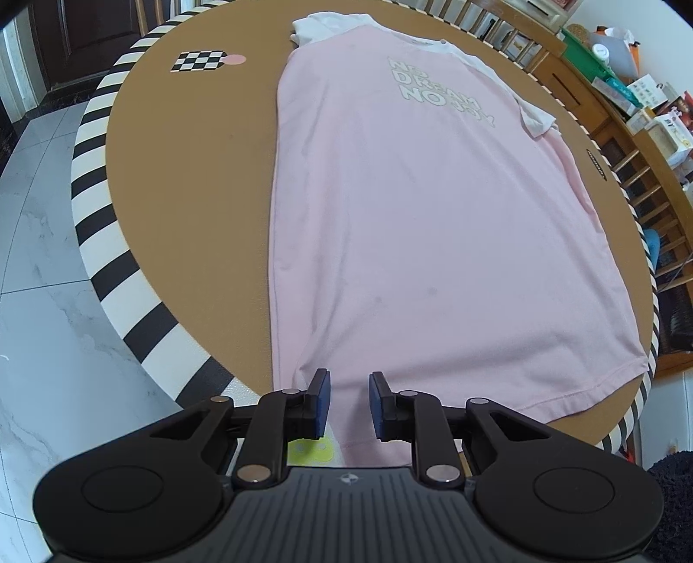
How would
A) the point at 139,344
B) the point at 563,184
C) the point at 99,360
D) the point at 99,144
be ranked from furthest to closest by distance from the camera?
1. the point at 99,360
2. the point at 563,184
3. the point at 99,144
4. the point at 139,344

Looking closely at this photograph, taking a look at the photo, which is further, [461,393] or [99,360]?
[99,360]

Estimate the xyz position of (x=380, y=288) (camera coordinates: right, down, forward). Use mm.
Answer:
(21, -8, 214)

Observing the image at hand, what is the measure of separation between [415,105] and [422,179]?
0.394ft

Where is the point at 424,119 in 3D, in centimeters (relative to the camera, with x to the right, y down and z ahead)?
(8.2, -19.6, 30.4)

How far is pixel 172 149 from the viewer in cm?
20.8

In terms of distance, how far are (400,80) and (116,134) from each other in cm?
31.8

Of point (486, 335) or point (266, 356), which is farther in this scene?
point (486, 335)

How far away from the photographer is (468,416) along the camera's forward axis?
0.093m

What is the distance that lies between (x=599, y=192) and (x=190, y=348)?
0.635 meters

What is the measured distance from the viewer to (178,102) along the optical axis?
0.228 m

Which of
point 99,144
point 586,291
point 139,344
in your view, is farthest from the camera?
point 586,291

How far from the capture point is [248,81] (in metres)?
0.260

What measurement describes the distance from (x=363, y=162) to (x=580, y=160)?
485mm

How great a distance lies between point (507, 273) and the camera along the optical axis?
10.11 inches

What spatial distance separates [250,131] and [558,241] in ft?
1.093

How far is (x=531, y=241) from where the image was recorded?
0.285 metres

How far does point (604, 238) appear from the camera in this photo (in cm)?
34.4

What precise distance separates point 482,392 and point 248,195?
0.216 m

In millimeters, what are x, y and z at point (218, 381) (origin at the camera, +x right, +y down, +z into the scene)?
(-73, 45, 166)

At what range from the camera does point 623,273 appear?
1.156ft

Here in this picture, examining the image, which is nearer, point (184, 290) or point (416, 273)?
point (184, 290)

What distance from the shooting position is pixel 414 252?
23.3 cm
